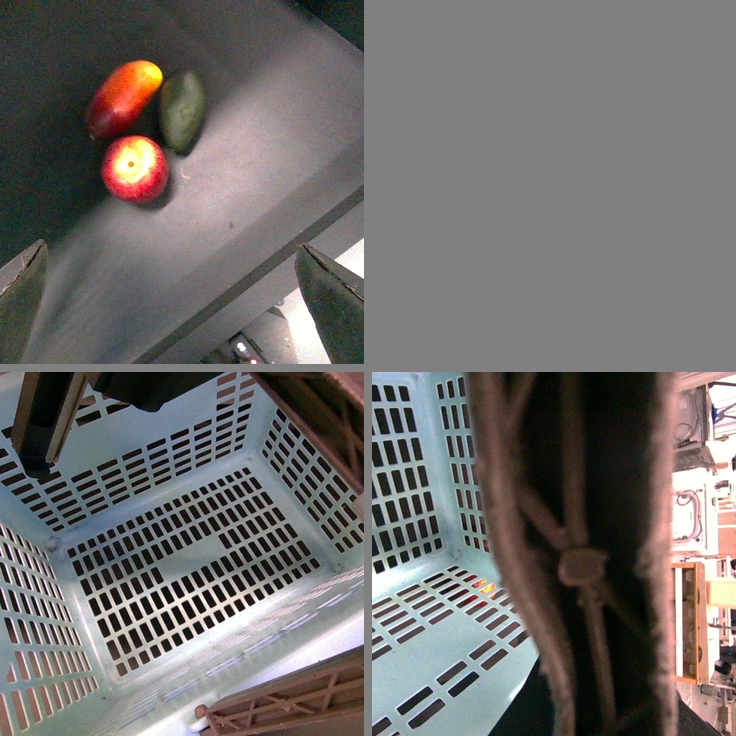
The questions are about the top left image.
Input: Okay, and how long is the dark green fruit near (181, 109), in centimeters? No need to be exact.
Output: around 10 cm
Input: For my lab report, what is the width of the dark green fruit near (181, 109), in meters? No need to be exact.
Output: It's about 0.06 m across.
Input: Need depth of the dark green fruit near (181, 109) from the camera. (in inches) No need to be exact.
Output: Maybe 14 in.
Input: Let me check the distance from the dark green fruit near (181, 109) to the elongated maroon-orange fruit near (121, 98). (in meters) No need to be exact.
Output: Best guess: 0.08 m.
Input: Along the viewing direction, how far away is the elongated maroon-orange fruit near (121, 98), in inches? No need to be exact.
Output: Estimated at 15 in.
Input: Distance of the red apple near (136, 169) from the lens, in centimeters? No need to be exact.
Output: The red apple near (136, 169) sits about 33 cm away.
